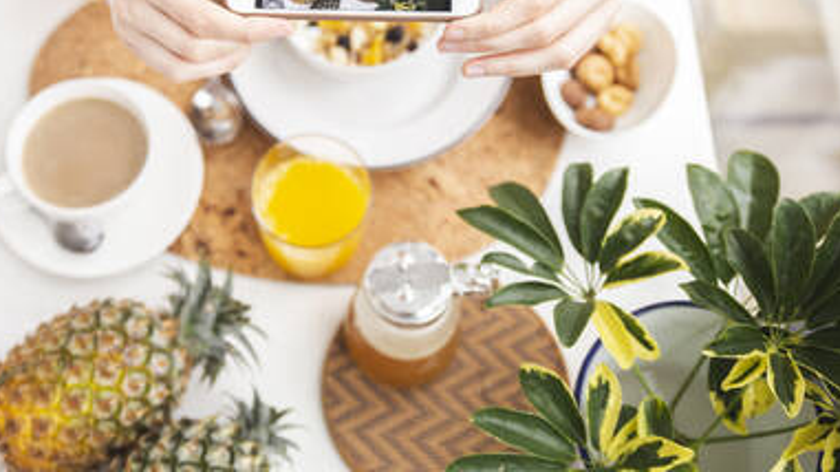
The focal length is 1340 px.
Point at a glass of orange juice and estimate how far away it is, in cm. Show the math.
Pixel: (311, 204)
Opposite edges: (311, 135), (311, 276)
Apparent size = 276 - 135 = 141 px
Physical size ~ 9.1 cm
Depth = focal length * physical size / apparent size = 1340 * 9.1 / 141 = 86.5 cm
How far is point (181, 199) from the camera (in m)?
0.886
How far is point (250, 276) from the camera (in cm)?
87.7
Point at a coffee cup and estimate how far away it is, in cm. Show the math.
Pixel: (78, 148)
Opposite edges: (18, 192), (137, 106)
Apparent size = sqrt((137 - 18)**2 + (192 - 106)**2) = 147 px
Physical size ~ 9.6 cm
Depth = focal length * physical size / apparent size = 1340 * 9.6 / 147 = 87.5 cm
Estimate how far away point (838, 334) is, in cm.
65.8
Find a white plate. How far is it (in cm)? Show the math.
Pixel: (369, 104)
Opposite edges: (234, 87), (492, 113)
Apparent size = sqrt((492 - 234)**2 + (113 - 87)**2) = 259 px
Physical size ~ 17.5 cm
Depth = focal length * physical size / apparent size = 1340 * 17.5 / 259 = 90.5 cm
